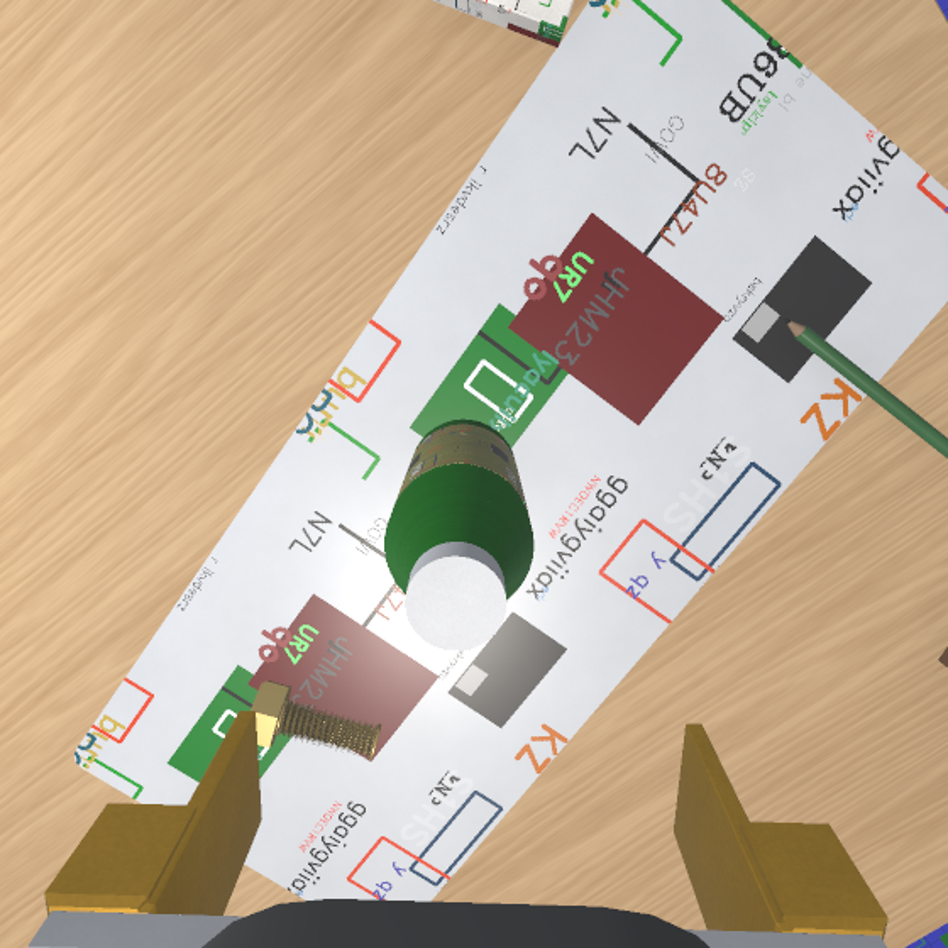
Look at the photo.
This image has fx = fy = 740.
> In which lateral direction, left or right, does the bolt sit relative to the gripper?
left
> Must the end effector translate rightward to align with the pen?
Yes
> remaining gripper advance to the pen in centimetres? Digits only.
24.5
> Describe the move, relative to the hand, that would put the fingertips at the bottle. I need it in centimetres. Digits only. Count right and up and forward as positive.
[-0.5, 0.9, 10.4]
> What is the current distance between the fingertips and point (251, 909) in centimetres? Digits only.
39.4
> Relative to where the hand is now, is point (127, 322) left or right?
left
